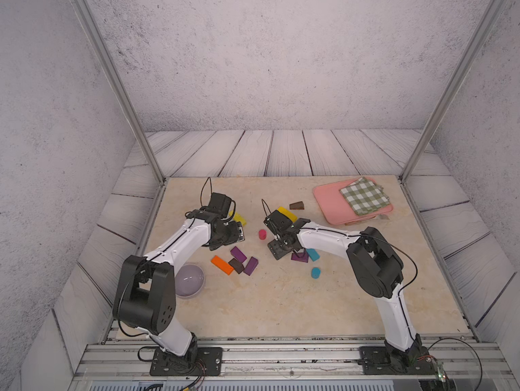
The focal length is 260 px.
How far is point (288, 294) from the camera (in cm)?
87.8
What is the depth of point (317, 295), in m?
0.878
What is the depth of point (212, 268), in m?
0.939
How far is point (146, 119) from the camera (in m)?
1.034
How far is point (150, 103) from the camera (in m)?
0.986
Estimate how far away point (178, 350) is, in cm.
60.9
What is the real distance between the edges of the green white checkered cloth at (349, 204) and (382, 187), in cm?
18.1
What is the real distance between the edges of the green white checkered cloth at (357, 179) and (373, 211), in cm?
17.7
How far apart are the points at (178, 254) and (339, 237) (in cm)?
36.1
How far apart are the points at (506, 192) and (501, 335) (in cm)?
42.5
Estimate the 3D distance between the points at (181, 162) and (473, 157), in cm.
114.5
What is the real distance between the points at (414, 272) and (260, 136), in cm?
78.6
